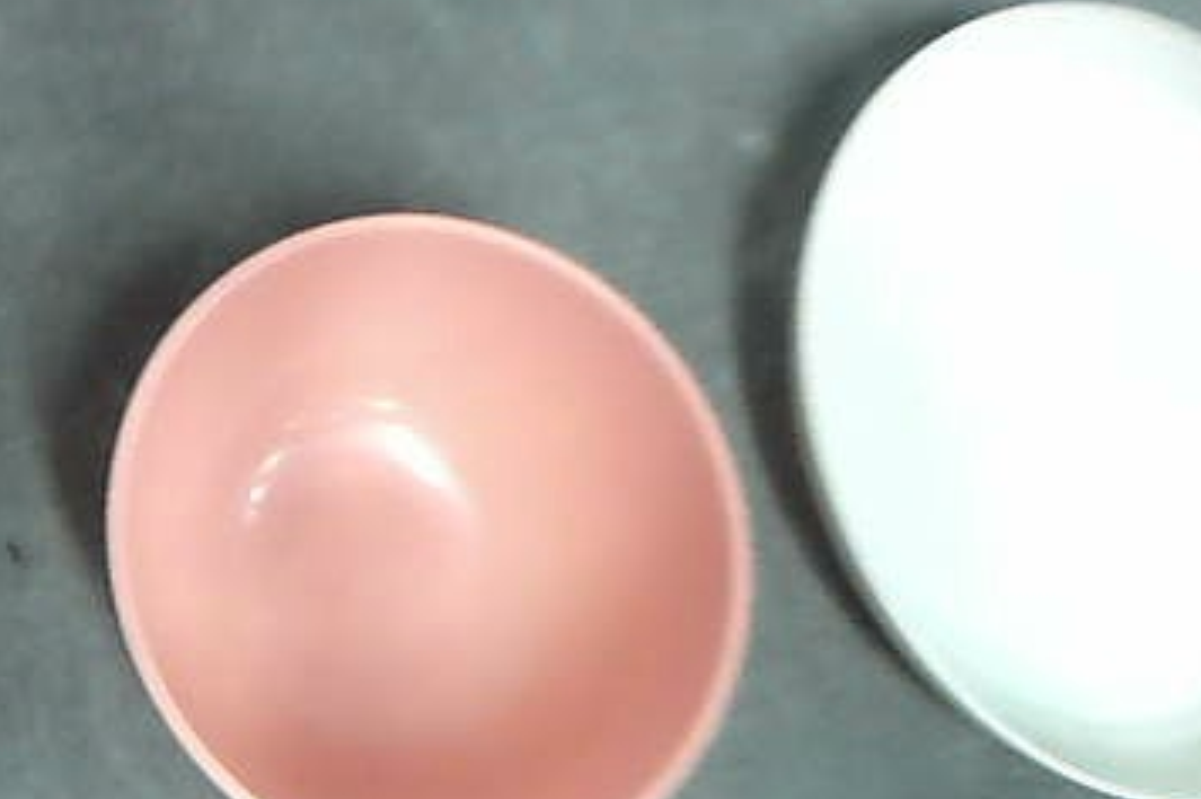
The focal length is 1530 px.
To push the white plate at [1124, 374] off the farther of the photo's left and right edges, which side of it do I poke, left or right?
right
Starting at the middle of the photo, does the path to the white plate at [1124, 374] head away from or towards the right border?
towards
